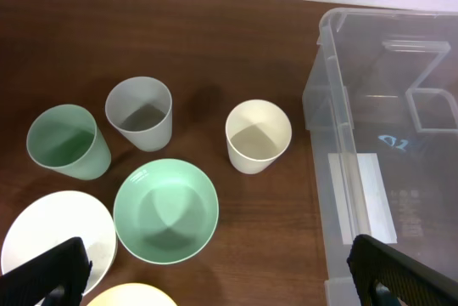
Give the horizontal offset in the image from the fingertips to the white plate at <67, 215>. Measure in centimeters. 19 centimeters left
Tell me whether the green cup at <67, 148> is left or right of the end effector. left
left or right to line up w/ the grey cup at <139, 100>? left
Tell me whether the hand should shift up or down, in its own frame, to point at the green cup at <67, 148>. down
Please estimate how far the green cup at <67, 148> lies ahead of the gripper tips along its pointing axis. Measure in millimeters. 258 millimeters
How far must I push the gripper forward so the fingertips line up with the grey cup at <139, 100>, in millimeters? 291 millimeters
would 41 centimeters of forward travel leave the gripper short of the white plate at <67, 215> no
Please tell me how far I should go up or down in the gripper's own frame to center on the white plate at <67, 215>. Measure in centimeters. 14 centimeters down
